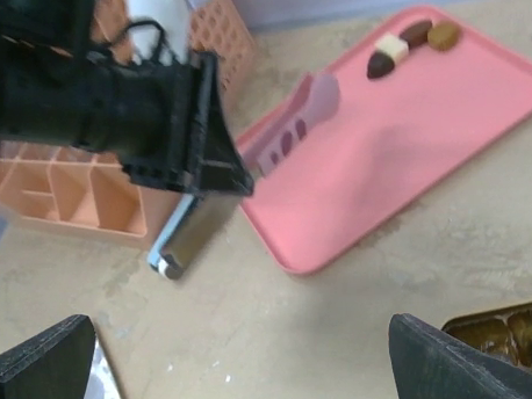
Prompt: How long is the tray near (418, 118) in actual size? Use a full sentence.
Response: The physical length of the tray near (418, 118) comes to roughly 307 mm.

Prompt: How much distance separates the camera from the tray near (418, 118)? Use a full sentence.
Response: The camera sees the tray near (418, 118) at a depth of 513 mm.

Prompt: The chocolate near (415, 33) and the tray near (418, 118): distance? Use a full sentence.
Response: A straight line from the chocolate near (415, 33) to the tray near (418, 118) would be 112 mm long.

Prompt: How far is the chocolate near (415, 33) from where the picture was taken? Use a full sentence.
Response: The estimated depth of the chocolate near (415, 33) from the camera is 548 mm.

